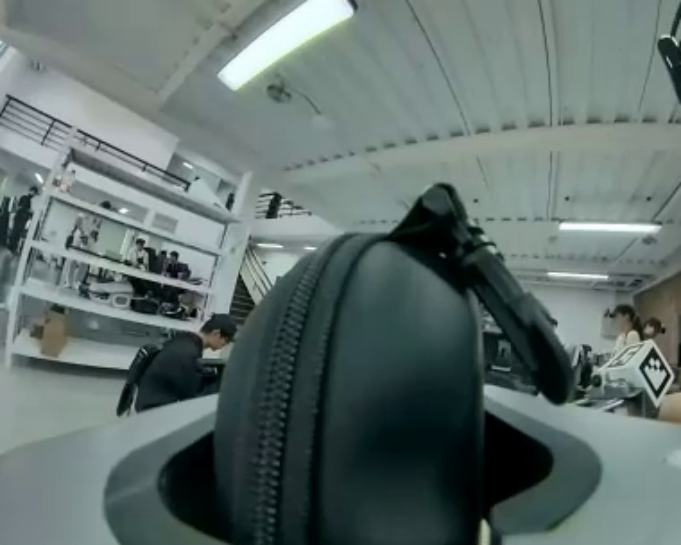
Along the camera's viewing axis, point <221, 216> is 292 cm out.
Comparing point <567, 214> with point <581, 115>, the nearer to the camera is point <581, 115>.
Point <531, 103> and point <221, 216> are 321 cm apart.
